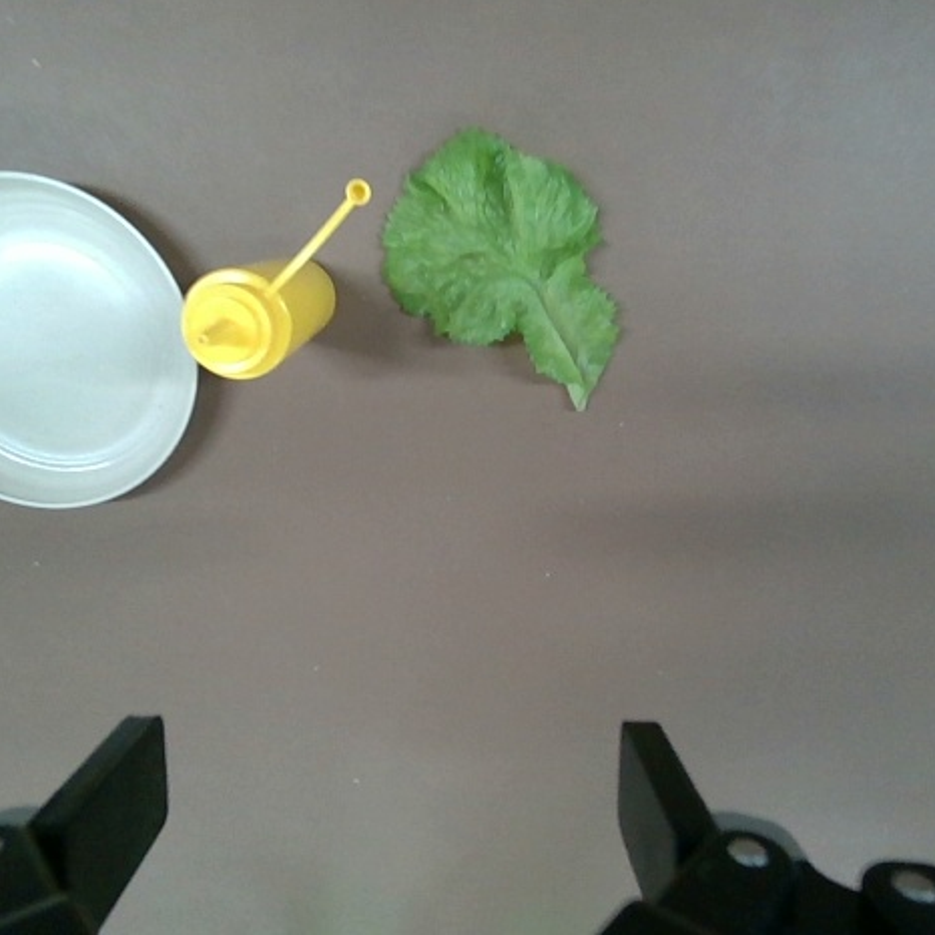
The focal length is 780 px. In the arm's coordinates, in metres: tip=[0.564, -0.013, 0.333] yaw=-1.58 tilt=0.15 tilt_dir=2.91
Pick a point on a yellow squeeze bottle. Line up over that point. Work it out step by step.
Yellow squeeze bottle: pixel (251, 314)
Where the gripper would land: (444, 416)
Gap right in the image ≈ -0.075 m
Gap up in the image ≈ 0.075 m
Image right, in the arm's axes = (cos(yaw), sin(yaw)) = (cos(-1.58), sin(-1.58)) = (-0.009, -1.000)
Image up, in the arm's axes = (-sin(yaw), cos(yaw)) = (1.000, -0.009)
Move = gap right * image right + gap up * image up = -0.075 * (-0.009, -1.000) + 0.075 * (1.000, -0.009) = (0.076, 0.074) m
Goal = tip + move = (0.564, -0.013) + (0.076, 0.074) = (0.640, 0.061) m
Length of the move = sqrt(0.076^2 + 0.074^2) = 0.106 m
Lined up before moving (within 0.02 m)? 0.106 >= 0.02, so no
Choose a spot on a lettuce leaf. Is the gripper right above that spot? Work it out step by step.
Lettuce leaf: pixel (492, 233)
Where the gripper would land: (444, 416)
Gap right in the image ≈ 0.028 m
Gap up in the image ≈ 0.108 m
Image right, in the arm's axes = (cos(yaw), sin(yaw)) = (cos(-1.58), sin(-1.58)) = (-0.009, -1.000)
Image up, in the arm's axes = (-sin(yaw), cos(yaw)) = (1.000, -0.009)
Move = gap right * image right + gap up * image up = 0.028 * (-0.009, -1.000) + 0.108 * (1.000, -0.009) = (0.108, -0.029) m
Goal = tip + move = (0.564, -0.013) + (0.108, -0.029) = (0.672, -0.042) m
Length of the move = sqrt(0.108^2 + (-0.029)^2) = 0.112 m
Lined up (within 0.02 m)? 0.112 >= 0.02, so no
